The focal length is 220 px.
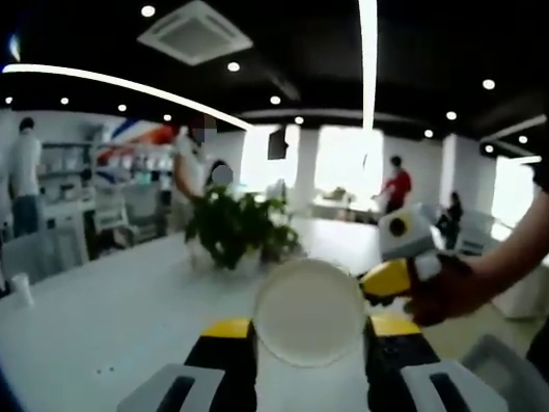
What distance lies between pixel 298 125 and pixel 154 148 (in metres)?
3.665

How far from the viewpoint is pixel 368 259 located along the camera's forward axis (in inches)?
37.29

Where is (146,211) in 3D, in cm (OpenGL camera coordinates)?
(-158.4, -3.4, -240.5)

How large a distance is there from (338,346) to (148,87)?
13.210 ft

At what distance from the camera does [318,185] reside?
521.6 centimetres

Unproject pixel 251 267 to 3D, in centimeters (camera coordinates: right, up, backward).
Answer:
(-8.3, -21.3, -75.7)

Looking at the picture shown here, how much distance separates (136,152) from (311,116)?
4.282 m

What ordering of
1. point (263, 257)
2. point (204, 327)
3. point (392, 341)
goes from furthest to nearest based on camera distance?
1. point (263, 257)
2. point (204, 327)
3. point (392, 341)

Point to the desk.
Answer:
(116, 321)

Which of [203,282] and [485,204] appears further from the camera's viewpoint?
[485,204]

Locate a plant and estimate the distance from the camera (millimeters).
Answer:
(239, 227), 655 millimeters

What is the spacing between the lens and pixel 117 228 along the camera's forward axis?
2.128 metres

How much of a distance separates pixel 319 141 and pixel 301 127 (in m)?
0.611

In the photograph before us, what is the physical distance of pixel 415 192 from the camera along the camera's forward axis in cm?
434.2

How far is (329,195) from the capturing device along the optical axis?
4116 mm

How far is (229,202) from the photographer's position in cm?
71.4

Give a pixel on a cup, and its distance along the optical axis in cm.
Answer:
[308, 310], 9.0 cm

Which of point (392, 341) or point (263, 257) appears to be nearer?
point (392, 341)

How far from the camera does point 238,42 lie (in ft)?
5.807

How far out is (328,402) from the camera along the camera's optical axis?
0.826 ft
